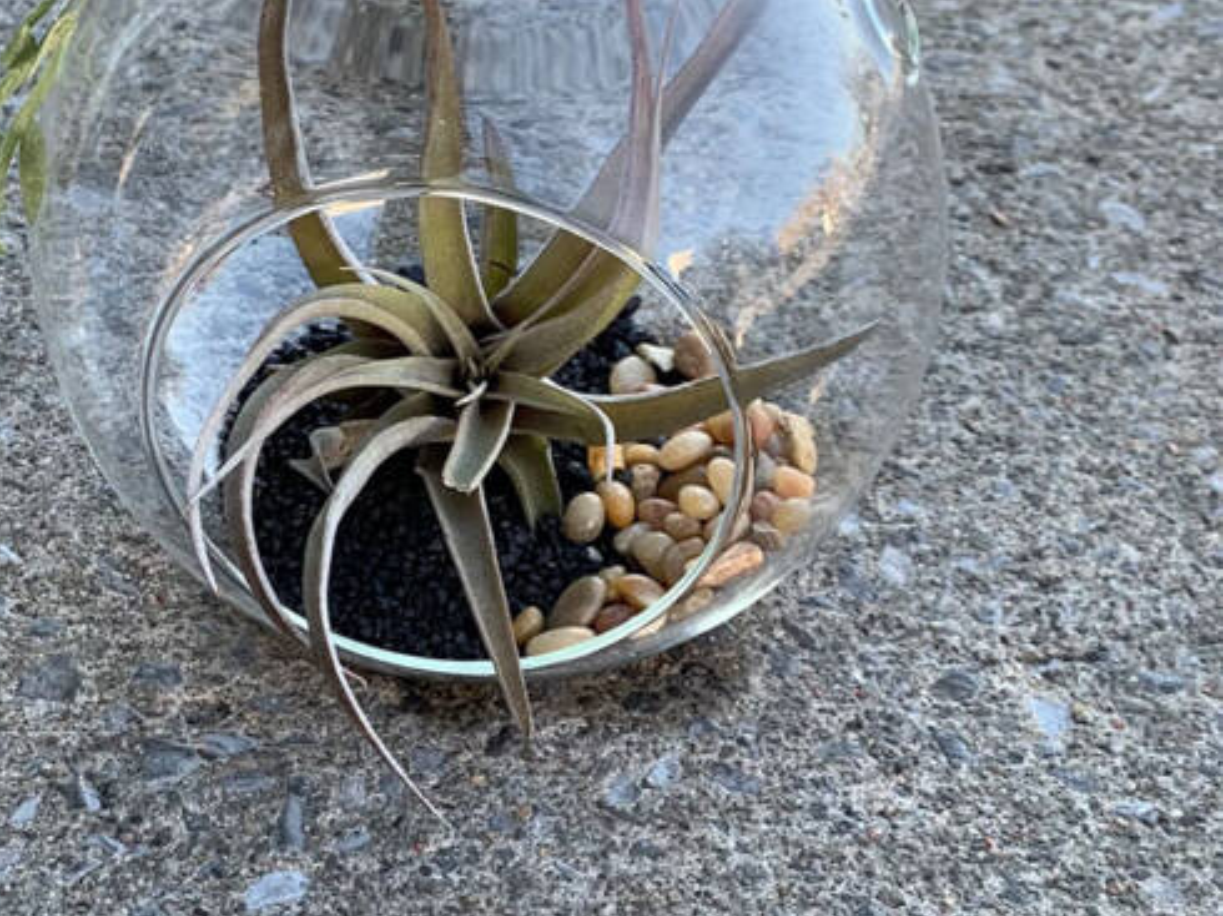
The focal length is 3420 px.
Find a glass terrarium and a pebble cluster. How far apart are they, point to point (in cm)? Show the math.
Glass terrarium: at (520, 158), depth: about 36.2 cm
Pebble cluster: at (675, 507), depth: about 38.5 cm
Gap across the image: about 4.3 cm
Depth gap = 38.5 - 36.2 = 2.3 cm
Total distance = sqrt(gap across the image^2 + depth gap^2) = sqrt(4.3^2 + 2.3^2) = 4.9 cm
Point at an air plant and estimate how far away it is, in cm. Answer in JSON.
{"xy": [455, 323], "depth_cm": 37.5}
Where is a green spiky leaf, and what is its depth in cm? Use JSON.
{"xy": [480, 582], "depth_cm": 37.1}
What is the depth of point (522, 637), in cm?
38.4
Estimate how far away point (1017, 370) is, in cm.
44.6
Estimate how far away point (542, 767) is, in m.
0.387
